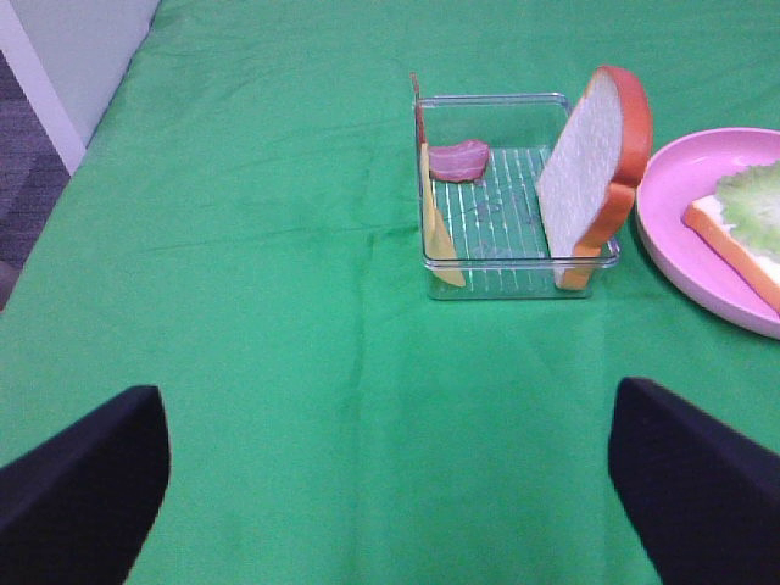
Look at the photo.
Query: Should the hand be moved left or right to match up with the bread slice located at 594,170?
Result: The answer is right.
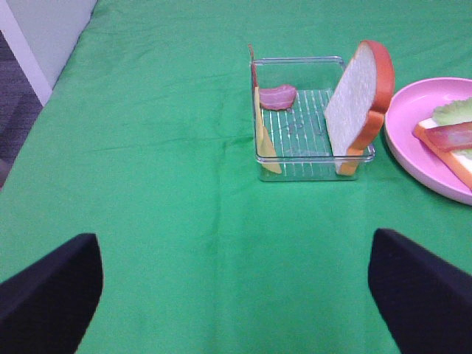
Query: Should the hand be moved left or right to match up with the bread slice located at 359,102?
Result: The answer is right.
